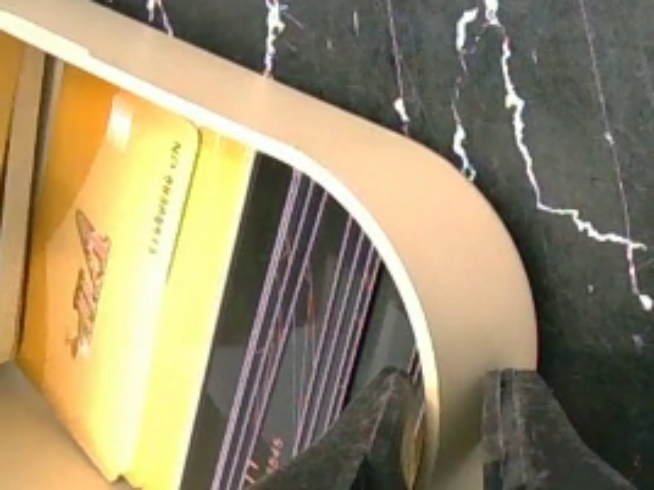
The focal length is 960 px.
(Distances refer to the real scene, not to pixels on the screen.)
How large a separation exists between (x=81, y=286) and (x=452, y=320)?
0.111 metres

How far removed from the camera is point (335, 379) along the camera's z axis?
0.612ft

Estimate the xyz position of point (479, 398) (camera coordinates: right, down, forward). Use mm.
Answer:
(23, 23, 144)

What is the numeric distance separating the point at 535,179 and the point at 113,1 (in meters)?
0.111

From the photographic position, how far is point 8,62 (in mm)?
220

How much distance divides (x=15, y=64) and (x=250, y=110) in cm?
8.2

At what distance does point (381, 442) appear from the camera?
0.108 metres

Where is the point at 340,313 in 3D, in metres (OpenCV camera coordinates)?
(0.003, 0.013, 0.184)

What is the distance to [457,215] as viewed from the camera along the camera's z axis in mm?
156

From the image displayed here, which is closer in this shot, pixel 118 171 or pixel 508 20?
pixel 508 20

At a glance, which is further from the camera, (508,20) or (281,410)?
(281,410)

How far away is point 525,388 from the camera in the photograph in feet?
0.418

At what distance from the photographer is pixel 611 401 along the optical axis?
16.3 cm

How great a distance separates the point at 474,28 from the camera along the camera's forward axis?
6.73 inches

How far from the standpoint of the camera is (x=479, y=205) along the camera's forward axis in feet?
0.540

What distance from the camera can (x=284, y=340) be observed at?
0.192 meters

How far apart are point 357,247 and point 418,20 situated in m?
0.043

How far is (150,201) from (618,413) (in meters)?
0.104

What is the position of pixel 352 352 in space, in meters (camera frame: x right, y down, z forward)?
(0.005, 0.020, 0.184)
